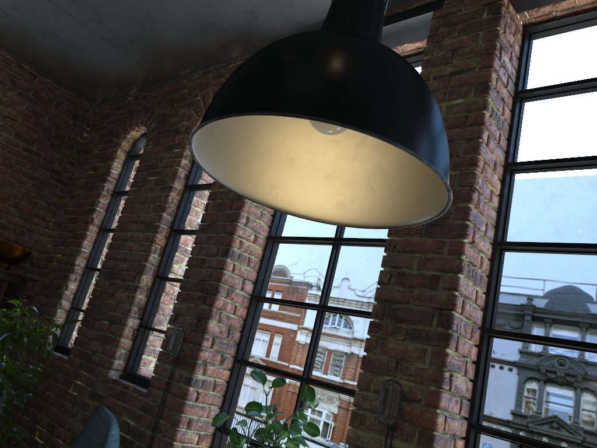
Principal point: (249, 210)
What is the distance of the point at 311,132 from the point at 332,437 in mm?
1480

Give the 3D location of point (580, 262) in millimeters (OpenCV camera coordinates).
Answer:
(1166, 183, 1811)

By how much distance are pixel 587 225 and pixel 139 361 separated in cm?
237

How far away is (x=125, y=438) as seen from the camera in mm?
2639

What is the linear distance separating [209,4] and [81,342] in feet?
7.28

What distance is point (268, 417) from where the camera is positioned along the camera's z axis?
6.82 ft

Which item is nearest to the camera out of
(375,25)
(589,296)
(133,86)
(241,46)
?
(375,25)

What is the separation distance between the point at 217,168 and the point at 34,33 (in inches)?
127

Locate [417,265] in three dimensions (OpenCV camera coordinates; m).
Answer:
(0.62, 0.20, 1.91)

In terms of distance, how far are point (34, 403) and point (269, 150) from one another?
293cm

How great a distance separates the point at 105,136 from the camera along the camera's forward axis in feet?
14.2

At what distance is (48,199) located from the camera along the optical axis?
437 centimetres

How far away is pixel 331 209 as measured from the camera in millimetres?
1280

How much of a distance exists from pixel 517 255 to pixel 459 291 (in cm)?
36

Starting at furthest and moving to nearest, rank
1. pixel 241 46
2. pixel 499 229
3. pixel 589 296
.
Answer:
1. pixel 241 46
2. pixel 499 229
3. pixel 589 296

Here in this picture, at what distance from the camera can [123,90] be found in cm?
426

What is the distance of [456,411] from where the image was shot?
68.9 inches

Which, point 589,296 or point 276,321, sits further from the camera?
point 276,321

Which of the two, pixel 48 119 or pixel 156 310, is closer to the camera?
pixel 156 310

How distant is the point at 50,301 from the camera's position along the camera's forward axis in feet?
12.5

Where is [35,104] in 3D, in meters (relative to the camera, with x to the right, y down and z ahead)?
(-1.79, -0.89, 4.31)

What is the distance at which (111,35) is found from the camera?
3.52m

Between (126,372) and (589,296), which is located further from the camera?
(126,372)
